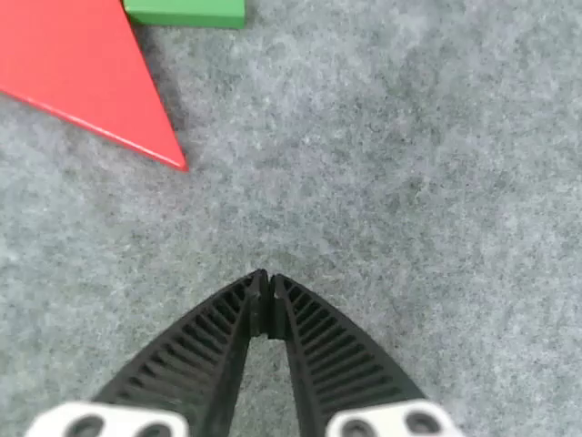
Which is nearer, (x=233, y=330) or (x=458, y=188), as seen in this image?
(x=233, y=330)

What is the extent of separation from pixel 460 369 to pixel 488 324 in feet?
0.061

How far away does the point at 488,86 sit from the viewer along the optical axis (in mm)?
151

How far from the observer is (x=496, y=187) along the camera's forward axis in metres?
0.149

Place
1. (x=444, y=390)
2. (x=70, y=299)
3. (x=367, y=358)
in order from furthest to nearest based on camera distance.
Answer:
(x=444, y=390) → (x=70, y=299) → (x=367, y=358)

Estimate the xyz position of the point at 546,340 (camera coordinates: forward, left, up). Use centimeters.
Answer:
(15.1, -9.5, -4.6)

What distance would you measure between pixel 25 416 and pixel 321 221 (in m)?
0.103

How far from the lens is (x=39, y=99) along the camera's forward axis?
0.377ft

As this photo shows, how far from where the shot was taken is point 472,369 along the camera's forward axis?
14.5cm

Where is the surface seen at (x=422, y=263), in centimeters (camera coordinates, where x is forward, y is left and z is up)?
(14.3, -4.7, -1.7)

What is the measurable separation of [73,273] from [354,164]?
0.093 meters

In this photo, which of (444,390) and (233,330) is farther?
(444,390)

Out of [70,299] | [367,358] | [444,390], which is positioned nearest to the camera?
[367,358]

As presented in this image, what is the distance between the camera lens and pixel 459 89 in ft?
0.486

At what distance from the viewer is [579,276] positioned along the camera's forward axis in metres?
0.155

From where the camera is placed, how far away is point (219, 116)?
13.1 cm

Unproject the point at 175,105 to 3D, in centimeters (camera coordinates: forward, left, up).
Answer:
(12.9, 3.4, 3.4)

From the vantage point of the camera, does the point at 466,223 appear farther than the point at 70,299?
Yes

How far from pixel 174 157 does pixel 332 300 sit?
67mm

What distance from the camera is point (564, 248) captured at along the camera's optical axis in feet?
0.507

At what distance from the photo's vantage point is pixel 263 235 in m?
0.131

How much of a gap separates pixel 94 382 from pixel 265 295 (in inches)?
2.21

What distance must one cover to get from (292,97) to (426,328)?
3.55 inches
